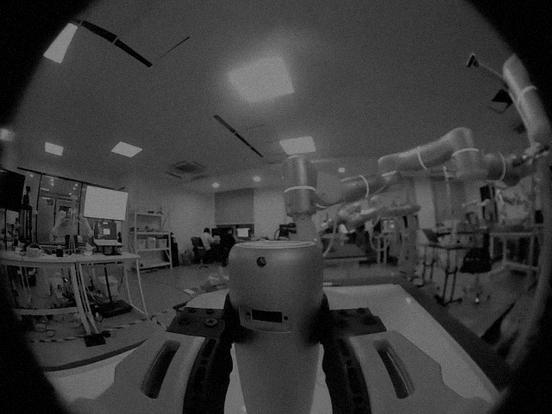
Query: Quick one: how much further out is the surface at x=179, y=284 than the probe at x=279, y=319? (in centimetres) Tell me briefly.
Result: 287 centimetres.
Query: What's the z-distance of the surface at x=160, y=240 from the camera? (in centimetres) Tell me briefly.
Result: About 413 centimetres from the camera.
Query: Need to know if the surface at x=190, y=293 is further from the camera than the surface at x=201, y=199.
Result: No
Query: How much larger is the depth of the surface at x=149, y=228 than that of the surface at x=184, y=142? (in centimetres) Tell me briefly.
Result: About 110 centimetres further away.
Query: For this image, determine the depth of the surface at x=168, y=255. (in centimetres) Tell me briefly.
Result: Close to 433 centimetres.
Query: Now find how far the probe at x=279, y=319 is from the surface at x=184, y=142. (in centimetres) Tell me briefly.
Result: Just about 360 centimetres.
